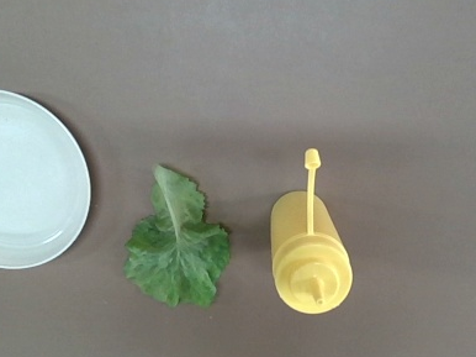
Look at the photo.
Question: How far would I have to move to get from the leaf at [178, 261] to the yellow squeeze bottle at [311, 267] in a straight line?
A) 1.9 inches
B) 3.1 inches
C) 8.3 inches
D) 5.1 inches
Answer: C

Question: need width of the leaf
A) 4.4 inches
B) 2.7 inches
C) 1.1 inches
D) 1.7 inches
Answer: A

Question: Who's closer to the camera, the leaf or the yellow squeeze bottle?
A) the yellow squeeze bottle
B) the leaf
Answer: A

